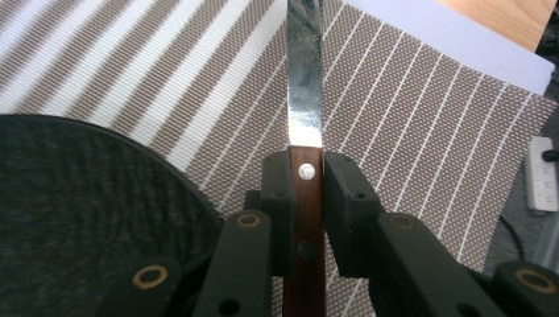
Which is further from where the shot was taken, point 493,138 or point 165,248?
point 493,138

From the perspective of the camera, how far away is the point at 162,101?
0.15m

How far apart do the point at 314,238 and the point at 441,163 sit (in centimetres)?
10.1

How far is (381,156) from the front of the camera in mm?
152

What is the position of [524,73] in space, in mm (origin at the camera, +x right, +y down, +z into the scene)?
(146, -50, 169)

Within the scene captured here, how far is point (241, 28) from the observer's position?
0.16m

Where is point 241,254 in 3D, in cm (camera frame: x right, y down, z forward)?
(-0.8, 2.0, 5.9)

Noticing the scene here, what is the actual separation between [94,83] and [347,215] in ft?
0.48

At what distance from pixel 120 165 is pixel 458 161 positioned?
0.550ft

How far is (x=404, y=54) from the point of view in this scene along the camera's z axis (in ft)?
0.54

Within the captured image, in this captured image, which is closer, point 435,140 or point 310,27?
point 310,27

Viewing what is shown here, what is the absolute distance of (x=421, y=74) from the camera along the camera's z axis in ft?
0.54

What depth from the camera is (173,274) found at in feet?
0.19

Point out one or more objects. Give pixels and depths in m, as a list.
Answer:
- striped placemat [409, 112]: 0.158 m
- knife [305, 126]: 0.101 m

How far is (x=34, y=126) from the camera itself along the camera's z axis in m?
0.12

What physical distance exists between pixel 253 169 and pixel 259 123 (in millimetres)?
25

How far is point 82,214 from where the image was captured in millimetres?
123

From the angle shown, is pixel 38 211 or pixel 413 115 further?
pixel 413 115
